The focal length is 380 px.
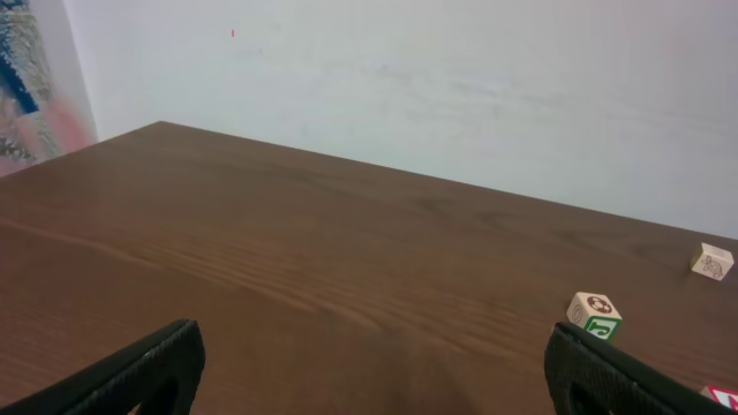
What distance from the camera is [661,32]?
487 mm

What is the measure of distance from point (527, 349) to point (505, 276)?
0.328ft

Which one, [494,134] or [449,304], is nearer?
[449,304]

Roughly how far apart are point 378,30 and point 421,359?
1.576ft

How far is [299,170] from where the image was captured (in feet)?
1.92

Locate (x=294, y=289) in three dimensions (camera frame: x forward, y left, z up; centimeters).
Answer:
(35.6, 7.4, -7.8)

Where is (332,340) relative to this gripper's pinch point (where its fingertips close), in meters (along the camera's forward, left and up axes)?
(0.215, 0.032, -0.076)

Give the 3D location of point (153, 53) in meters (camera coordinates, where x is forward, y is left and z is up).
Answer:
(0.691, 0.406, 0.288)

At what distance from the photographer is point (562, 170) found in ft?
1.95

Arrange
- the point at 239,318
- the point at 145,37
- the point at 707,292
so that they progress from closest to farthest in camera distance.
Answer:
the point at 239,318 < the point at 707,292 < the point at 145,37

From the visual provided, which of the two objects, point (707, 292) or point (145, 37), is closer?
point (707, 292)

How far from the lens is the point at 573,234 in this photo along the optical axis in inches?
19.83

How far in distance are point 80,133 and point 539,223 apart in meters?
0.93

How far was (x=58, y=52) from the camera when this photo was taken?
0.72 meters

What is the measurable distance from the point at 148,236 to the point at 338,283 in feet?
0.70

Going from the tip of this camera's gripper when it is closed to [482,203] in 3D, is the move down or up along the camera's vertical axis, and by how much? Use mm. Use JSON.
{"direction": "up", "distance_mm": 41}

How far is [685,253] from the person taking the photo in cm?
49.3

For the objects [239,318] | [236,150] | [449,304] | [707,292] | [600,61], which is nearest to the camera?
[239,318]

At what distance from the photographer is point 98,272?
0.35 metres

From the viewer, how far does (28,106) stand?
693 millimetres

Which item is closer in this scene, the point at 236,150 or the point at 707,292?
the point at 707,292

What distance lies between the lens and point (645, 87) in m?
0.52

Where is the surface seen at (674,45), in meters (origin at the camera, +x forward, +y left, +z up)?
(0.488, -0.398, 0.214)

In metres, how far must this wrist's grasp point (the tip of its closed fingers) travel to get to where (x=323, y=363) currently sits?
0.22

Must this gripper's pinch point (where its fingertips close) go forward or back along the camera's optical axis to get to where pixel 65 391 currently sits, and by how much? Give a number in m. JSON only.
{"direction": "back", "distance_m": 0.036}

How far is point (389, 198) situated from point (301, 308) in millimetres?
238

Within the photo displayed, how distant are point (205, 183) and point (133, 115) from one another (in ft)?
1.29
